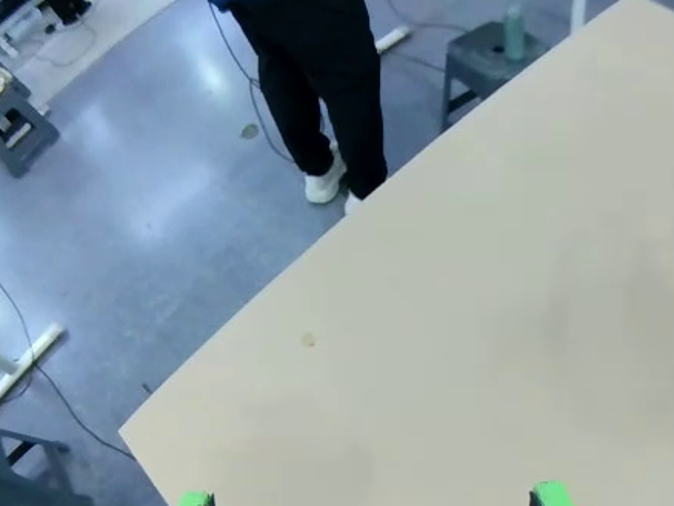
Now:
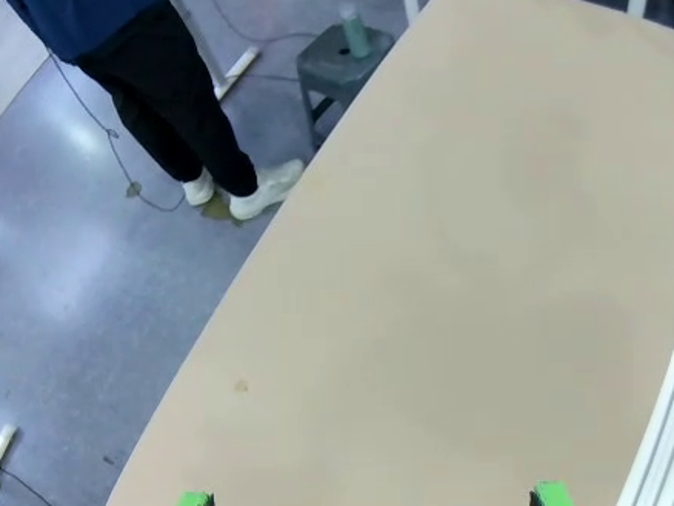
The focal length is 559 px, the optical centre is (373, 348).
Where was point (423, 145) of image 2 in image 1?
[571, 147]
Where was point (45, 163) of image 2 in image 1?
[168, 84]
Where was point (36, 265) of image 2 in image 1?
[131, 178]
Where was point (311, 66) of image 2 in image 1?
[461, 54]
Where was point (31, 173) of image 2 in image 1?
[152, 89]
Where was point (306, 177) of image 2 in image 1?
[440, 146]
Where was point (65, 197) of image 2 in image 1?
[179, 121]
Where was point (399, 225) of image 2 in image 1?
[526, 220]
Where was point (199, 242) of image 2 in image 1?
[301, 199]
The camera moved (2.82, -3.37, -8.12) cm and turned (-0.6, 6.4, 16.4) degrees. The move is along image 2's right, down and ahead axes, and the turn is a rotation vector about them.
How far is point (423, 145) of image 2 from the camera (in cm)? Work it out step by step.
Same point in image 1: (571, 147)
Lens distortion: too large to triangulate
Depth by eye ≈ 82.7 cm
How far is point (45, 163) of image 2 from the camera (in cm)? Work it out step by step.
Same point in image 1: (168, 84)
Lens distortion: too large to triangulate
Depth by eye ≈ 236.3 cm
